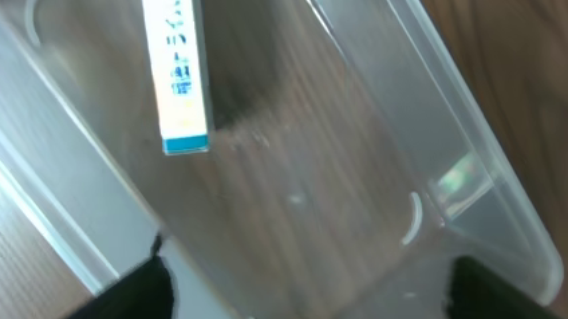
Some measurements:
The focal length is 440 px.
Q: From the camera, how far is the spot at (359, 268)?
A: 31.4 centimeters.
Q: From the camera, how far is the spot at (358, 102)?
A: 29.7 centimeters.
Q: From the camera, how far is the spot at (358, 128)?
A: 30.0 centimeters.
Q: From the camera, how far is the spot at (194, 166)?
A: 28.2 centimeters.
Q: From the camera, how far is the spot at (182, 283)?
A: 29.2 centimeters.
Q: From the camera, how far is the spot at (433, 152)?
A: 31.3 centimeters.
